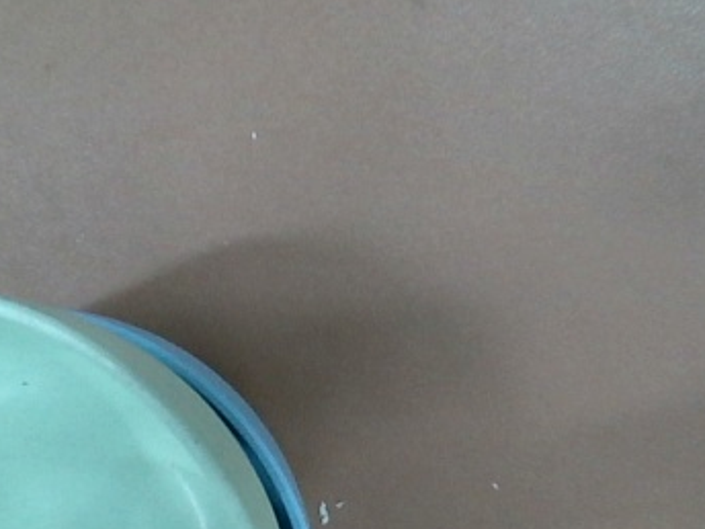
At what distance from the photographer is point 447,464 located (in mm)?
210

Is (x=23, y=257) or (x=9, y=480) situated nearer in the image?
(x=9, y=480)

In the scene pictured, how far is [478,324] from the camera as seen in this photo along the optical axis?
0.206 meters

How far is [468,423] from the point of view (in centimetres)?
20.9

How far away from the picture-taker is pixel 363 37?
0.666 ft

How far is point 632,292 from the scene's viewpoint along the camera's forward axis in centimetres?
20.2

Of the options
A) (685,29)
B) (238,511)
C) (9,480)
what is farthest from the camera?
(685,29)

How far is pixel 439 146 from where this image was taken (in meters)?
0.204

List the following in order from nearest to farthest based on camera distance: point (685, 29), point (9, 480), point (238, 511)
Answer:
point (238, 511) < point (9, 480) < point (685, 29)

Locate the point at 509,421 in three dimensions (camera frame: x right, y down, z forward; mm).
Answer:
(41, 42, 208)

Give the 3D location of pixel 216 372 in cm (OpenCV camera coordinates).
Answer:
(-3.7, 2.9, 21.3)

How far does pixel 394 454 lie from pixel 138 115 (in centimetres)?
11.2

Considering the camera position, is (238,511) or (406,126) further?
(406,126)

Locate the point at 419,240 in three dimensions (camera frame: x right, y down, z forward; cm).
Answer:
(1.7, -0.6, 20.6)

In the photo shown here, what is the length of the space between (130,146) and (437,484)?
122mm

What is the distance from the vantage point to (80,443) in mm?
174

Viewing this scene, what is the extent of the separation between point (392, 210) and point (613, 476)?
0.299 feet

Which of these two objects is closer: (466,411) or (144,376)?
(144,376)

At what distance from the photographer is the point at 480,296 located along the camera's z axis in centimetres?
20.6

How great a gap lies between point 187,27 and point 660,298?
0.457ft

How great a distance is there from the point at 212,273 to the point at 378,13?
79 millimetres

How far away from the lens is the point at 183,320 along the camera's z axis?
213 mm

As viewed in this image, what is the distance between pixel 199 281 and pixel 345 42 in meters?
0.072
